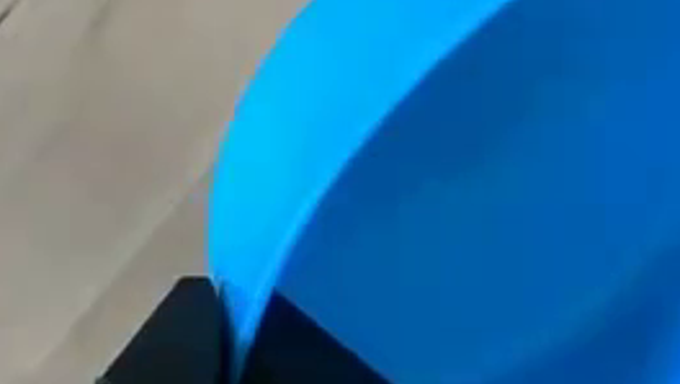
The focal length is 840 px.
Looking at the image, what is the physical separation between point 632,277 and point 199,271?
133mm

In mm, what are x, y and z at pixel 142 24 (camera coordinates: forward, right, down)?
(240, -58, -50)

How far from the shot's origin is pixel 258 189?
100 millimetres

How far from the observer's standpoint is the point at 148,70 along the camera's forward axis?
0.242 meters

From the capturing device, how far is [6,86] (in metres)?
0.222

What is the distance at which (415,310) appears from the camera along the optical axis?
148mm

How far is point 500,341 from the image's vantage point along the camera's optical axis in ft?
0.518

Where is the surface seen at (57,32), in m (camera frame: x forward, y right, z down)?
(0.228, -0.080, -0.046)

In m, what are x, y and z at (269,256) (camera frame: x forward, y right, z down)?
(0.088, -0.008, 0.007)

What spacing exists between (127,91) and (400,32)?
0.161 meters

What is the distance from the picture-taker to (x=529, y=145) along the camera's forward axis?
14.5cm

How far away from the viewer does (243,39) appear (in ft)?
0.842

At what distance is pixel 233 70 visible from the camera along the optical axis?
0.839ft

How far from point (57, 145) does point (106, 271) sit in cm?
4.0

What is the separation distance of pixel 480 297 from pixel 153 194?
0.406 feet

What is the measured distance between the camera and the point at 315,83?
0.104 meters

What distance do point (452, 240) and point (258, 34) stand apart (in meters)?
0.133
